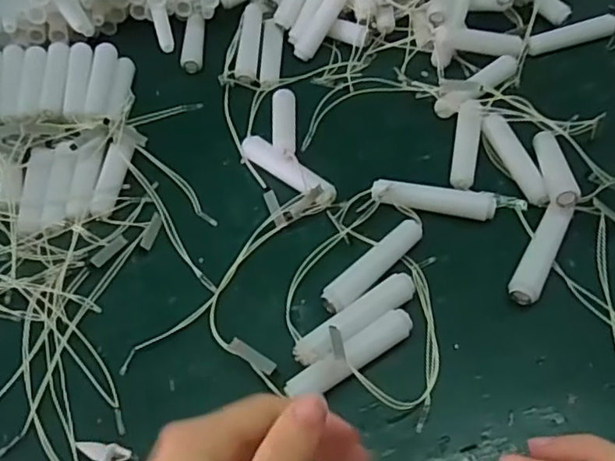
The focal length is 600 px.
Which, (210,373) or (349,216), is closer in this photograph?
(210,373)

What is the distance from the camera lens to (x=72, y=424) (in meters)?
0.361

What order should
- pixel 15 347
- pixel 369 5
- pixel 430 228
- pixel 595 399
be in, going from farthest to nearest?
pixel 369 5 → pixel 430 228 → pixel 15 347 → pixel 595 399

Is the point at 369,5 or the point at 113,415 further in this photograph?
the point at 369,5

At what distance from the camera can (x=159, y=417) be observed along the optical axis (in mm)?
365

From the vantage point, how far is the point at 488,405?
1.180 feet

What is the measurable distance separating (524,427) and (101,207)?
0.335 m

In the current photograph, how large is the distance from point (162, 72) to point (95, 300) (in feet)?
0.834

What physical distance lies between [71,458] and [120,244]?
0.515ft

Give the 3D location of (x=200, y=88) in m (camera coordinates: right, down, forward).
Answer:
(-0.100, -0.133, 0.559)

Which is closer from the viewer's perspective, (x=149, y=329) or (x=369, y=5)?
(x=149, y=329)

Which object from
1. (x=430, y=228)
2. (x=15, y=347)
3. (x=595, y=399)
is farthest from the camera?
(x=430, y=228)

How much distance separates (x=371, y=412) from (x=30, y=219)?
0.289m

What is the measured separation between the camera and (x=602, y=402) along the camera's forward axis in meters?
0.357

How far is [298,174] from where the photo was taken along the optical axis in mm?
451

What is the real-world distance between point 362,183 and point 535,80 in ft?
0.665

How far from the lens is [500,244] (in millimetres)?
432

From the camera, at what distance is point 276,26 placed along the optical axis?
58.2 cm

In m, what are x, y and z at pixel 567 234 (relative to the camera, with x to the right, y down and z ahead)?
(0.186, 0.003, 0.428)

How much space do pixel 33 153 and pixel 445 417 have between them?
0.377m

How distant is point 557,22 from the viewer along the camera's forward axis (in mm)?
588

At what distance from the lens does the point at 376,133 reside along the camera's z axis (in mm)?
513

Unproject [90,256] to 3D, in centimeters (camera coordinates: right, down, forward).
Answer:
(-15.7, 1.9, 43.4)
